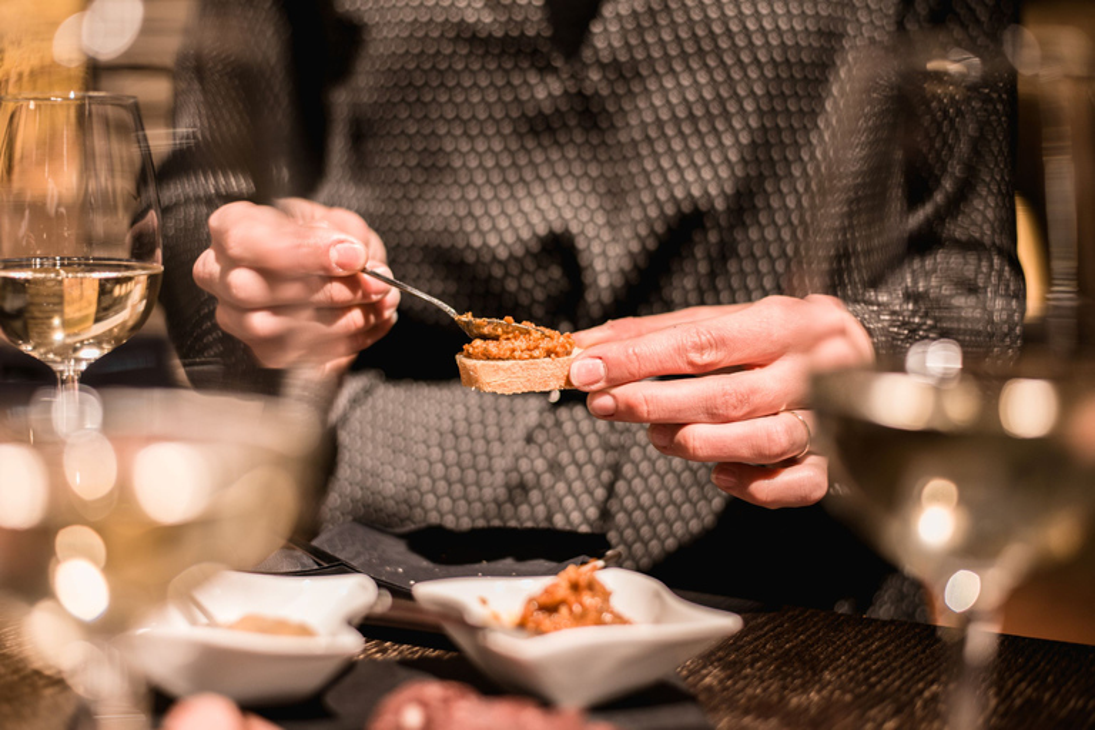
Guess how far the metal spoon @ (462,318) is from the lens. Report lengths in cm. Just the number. 63.1
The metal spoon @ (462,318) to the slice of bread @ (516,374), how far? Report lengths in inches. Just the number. 2.2
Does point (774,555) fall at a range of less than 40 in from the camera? Yes.
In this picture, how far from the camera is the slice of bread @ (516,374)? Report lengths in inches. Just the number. 23.2
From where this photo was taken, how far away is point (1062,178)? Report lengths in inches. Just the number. 14.0
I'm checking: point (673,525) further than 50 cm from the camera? Yes.
